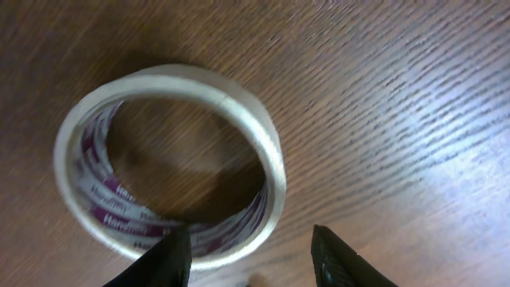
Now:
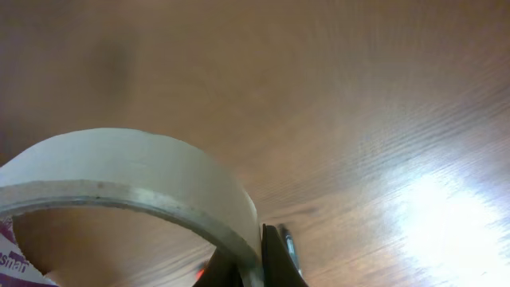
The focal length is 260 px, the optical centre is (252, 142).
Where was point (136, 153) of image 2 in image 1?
moved
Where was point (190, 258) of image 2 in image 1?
out of view
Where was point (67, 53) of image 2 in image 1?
out of view
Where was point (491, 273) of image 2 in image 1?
out of view
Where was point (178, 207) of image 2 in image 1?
moved
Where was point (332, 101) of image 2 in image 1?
[294, 38]
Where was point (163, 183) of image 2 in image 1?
moved
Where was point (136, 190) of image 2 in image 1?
moved
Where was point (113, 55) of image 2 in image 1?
out of view
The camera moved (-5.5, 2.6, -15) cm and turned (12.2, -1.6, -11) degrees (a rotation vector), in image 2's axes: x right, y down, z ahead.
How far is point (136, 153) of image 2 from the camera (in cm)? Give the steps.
Match in image 1: it moved, so can't triangulate
Estimated depth ≈ 7.3 cm
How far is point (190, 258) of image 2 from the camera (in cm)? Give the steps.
Match in image 1: out of view, so can't triangulate
Estimated depth ≈ 31.3 cm
